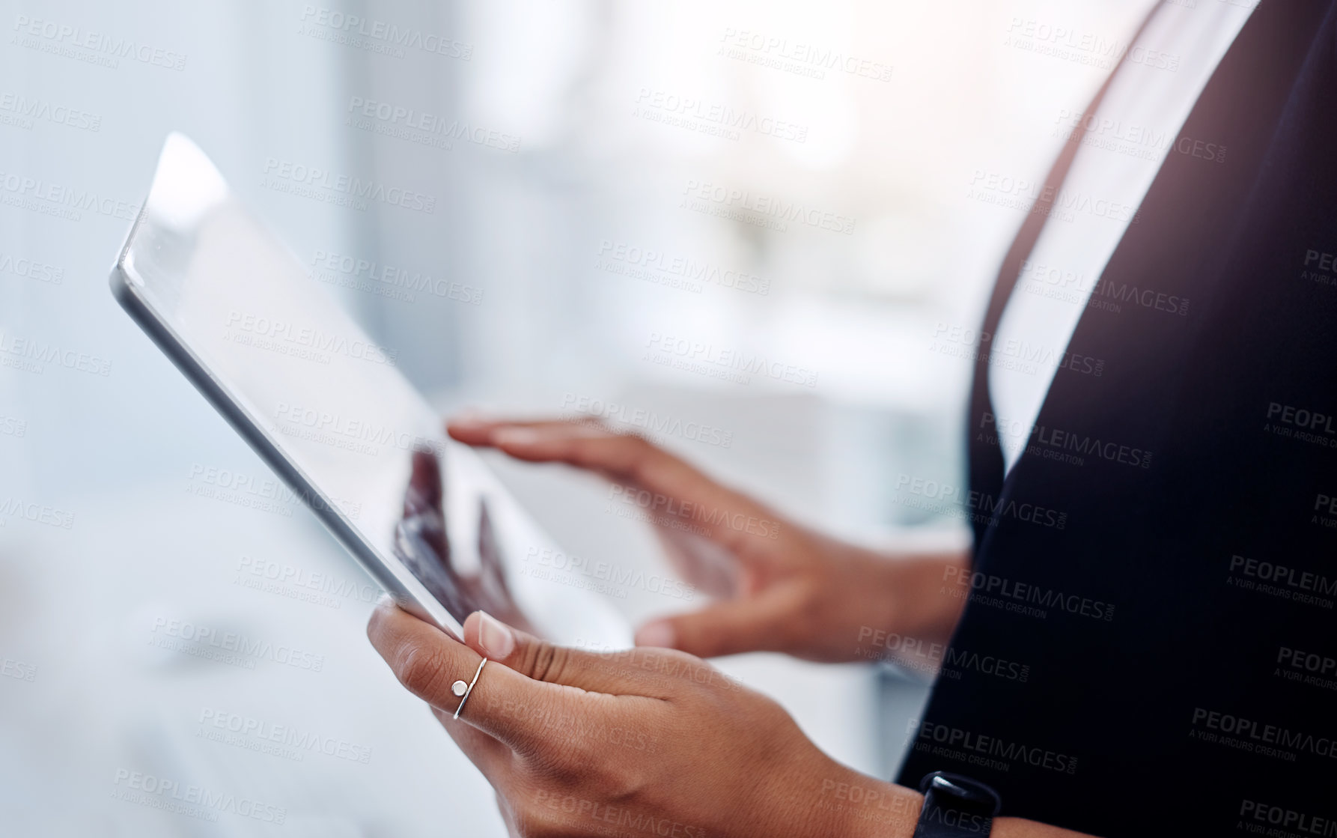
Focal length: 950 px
Input: Now find how far the point at 1278,317 is from the digital tablet seen at 336,415.
Output: Approx. 344 mm.
Input: Now find how far the point at 1119,618 is from the point at 658,703.
Output: Approx. 191 mm.
Input: What's the z-distance of the point at 1119,618 from the camera?
Output: Approx. 377 mm.
Input: Which is the more distant of the point at 1113,396 and the digital tablet seen at 336,415?
Output: The point at 1113,396.
Input: How far off is the point at 658,703 from whoever took this picture?
Output: Approx. 326 mm.
